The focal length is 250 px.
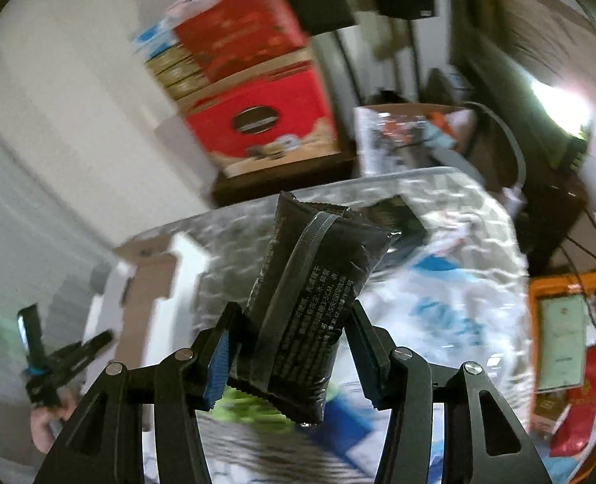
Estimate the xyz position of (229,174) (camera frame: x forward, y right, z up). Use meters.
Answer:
(0.678, -0.197, 0.194)

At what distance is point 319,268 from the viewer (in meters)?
0.10

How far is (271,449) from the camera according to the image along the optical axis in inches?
6.48

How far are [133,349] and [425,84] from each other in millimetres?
1156

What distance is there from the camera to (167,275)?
12.36 inches

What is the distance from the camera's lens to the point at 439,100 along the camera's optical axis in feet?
2.40

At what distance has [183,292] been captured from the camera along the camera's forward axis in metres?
0.25

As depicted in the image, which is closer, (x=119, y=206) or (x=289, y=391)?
(x=289, y=391)

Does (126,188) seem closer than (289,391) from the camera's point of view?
No

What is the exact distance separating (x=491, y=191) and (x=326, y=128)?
0.41 metres

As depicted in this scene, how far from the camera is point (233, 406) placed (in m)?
0.20

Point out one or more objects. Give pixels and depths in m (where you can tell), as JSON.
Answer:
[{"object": "bright lamp", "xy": [560, 97]}, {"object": "black box", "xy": [395, 217], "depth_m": 0.199}, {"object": "orange crate", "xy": [564, 338]}, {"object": "tray", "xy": [145, 294], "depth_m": 0.313}, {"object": "black foil packet", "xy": [314, 290], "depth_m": 0.096}]

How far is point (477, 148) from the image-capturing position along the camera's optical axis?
450mm

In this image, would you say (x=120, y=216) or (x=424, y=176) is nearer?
(x=424, y=176)

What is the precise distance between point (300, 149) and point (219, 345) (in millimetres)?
579

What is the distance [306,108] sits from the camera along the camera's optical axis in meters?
0.49

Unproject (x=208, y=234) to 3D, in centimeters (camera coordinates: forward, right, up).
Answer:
(32.9, -12.5, 1.1)

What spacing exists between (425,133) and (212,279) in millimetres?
544
